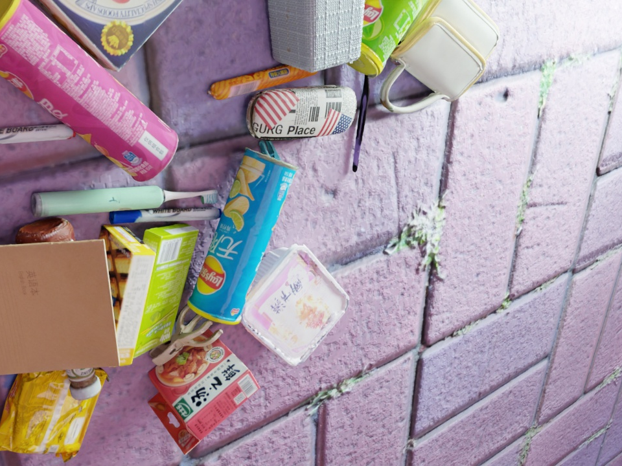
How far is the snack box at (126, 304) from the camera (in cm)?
67.5
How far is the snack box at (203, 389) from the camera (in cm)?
77.8
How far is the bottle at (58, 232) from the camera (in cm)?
64.6
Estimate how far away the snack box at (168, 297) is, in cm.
71.9
